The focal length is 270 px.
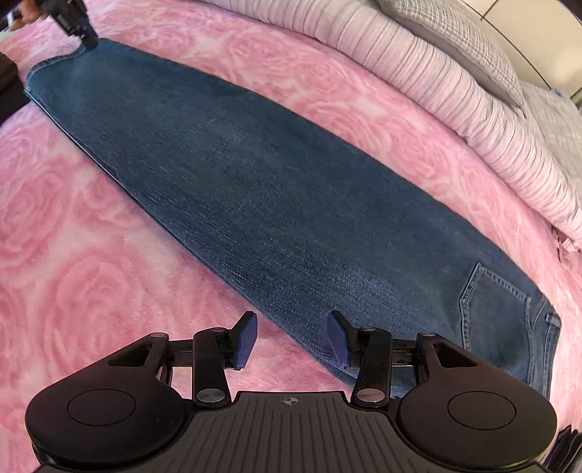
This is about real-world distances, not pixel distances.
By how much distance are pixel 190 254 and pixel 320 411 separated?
7.06 inches

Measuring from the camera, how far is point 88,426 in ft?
0.124

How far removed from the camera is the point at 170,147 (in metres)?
0.224

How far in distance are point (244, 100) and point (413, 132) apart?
25.1cm

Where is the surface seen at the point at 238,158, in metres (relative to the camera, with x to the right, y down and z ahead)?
(-0.045, -0.090, 0.237)

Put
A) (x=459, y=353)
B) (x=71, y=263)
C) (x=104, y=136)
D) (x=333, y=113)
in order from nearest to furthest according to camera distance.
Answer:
(x=459, y=353) < (x=71, y=263) < (x=104, y=136) < (x=333, y=113)

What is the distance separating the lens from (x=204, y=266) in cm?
20.7

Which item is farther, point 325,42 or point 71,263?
point 325,42

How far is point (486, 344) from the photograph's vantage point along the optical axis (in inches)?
9.55

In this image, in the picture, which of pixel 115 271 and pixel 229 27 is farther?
pixel 229 27

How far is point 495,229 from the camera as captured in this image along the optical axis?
334 millimetres

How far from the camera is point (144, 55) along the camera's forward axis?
26.2 cm

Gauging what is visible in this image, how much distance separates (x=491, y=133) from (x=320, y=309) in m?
0.437

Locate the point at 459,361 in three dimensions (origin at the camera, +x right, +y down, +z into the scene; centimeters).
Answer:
(5.5, 3.4, 6.9)

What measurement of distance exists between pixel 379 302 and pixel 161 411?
205 millimetres

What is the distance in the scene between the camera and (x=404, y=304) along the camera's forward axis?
22.9 cm

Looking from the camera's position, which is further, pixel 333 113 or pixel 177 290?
pixel 333 113

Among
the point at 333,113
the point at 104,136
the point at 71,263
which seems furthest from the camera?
the point at 333,113

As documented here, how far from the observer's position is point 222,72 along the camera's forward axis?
28.4 cm

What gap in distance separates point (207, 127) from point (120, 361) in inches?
9.36

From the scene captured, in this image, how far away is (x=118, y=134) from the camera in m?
0.216

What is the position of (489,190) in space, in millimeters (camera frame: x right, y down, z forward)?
(349, -114, 362)

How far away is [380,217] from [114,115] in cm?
30.5
